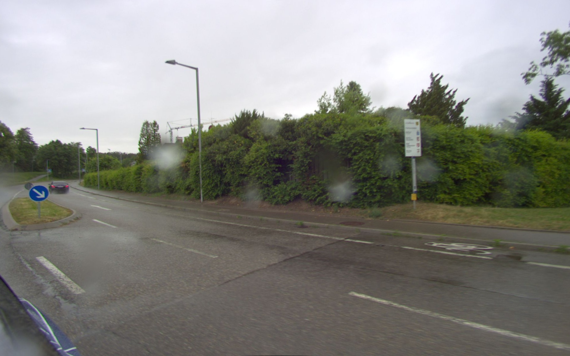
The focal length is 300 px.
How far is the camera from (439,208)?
31.3 feet

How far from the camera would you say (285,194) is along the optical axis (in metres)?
13.2

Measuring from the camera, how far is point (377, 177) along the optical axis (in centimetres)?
1029

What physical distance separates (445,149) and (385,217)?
3810 millimetres

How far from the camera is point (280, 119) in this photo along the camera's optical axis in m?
14.4

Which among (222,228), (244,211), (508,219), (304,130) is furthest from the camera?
(222,228)

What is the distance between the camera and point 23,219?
437 inches

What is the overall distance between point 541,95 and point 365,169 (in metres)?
27.6

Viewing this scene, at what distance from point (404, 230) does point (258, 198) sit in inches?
285

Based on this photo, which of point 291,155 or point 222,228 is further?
point 222,228

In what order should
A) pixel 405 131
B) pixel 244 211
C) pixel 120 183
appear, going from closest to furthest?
1. pixel 405 131
2. pixel 244 211
3. pixel 120 183

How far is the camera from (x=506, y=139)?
40.1 feet

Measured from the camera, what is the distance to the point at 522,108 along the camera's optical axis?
27.8m

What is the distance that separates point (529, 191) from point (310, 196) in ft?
31.1

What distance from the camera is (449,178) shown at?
10.9m

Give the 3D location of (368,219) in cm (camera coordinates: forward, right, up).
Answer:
(1006, 299, -140)

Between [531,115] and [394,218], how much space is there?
26.1m

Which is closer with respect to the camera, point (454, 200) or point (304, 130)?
point (454, 200)

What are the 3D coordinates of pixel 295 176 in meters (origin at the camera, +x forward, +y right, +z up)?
(12.87, 0.66, 0.02)

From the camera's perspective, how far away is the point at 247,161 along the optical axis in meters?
14.8

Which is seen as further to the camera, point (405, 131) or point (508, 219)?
point (405, 131)

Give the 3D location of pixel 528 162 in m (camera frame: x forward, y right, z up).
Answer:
(13.41, 11.24, 0.64)

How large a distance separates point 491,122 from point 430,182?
4.93 metres
